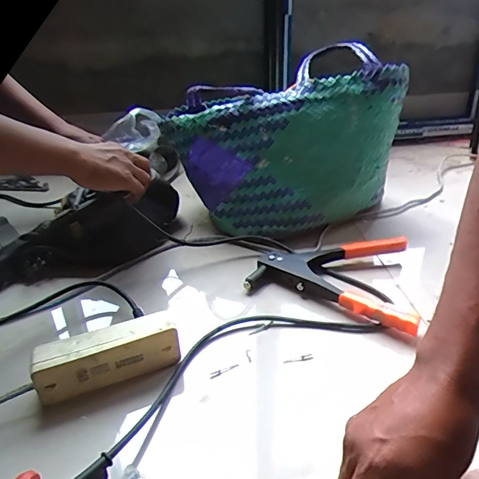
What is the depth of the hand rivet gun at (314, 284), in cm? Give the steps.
Edges: (243, 280), (419, 326)
Real span ≈ 27.1 cm
Span in the image = √((419 − 243)² + (326 − 280)²) = 182 px
Focal length ≈ 430 px
Depth = focal length × real span ÷ span in the image = 430 × 27.1 ÷ 182 = 64.0 cm
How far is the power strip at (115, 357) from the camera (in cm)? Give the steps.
Edges: (31, 379), (177, 332)
Real span ≈ 17.5 cm
Span in the image = √((177 − 31)² + (379 − 332)²) = 153 px
Depth = focal length × real span ÷ span in the image = 430 × 17.5 ÷ 153 = 49.2 cm
